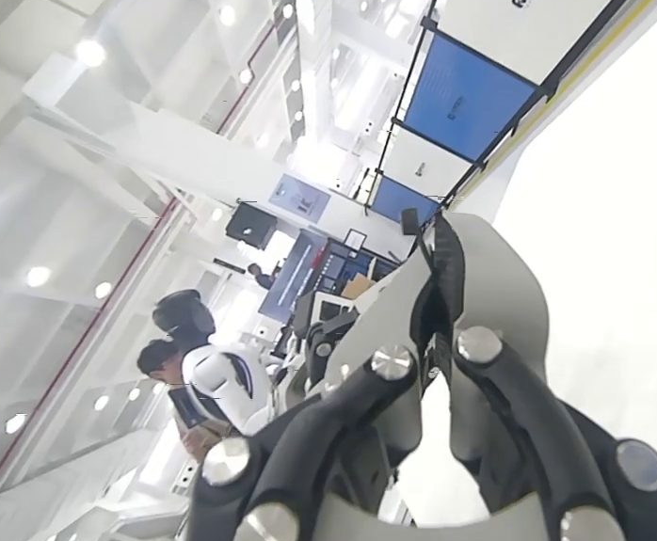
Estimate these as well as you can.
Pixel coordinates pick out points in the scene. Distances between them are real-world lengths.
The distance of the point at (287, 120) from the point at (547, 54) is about 18.6 ft.
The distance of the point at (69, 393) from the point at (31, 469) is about 3.6 ft.
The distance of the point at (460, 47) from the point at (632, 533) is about 11.0 ft.
